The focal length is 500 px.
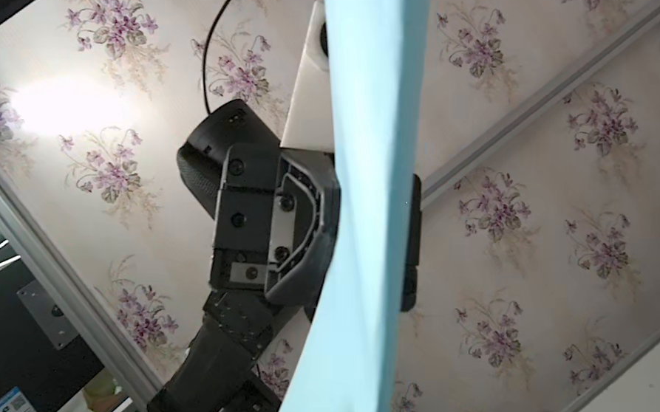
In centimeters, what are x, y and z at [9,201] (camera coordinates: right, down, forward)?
(-45.0, -1.0, 76.5)

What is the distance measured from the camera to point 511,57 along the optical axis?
2.538ft

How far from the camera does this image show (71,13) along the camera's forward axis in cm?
74.9

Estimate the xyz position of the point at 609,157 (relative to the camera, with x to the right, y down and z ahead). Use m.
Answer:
(0.477, -0.077, 0.798)

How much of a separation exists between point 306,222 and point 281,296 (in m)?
0.033

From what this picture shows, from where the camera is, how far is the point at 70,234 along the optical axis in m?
0.795

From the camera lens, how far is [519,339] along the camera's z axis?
2.735 ft

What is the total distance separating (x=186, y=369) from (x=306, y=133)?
1.016ft

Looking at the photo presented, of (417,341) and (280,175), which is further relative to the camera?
(417,341)

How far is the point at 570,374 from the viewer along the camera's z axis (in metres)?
0.839

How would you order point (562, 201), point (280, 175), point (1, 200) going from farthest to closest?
point (562, 201) → point (1, 200) → point (280, 175)

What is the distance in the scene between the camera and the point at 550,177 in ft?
2.631

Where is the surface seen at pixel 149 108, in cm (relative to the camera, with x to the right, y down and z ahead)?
(-26.7, -14.0, 77.3)

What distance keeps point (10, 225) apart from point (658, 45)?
1.037 metres

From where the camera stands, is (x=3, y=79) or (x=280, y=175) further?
(x=3, y=79)

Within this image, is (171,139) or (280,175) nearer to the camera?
(280,175)

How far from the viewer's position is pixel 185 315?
0.817 m

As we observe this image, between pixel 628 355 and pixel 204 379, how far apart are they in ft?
2.391

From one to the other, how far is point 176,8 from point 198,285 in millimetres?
395

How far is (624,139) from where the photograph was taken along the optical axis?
2.603 feet

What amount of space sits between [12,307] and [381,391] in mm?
936

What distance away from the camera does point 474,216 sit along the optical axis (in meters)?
0.808

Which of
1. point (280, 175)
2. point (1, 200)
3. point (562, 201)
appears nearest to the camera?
point (280, 175)
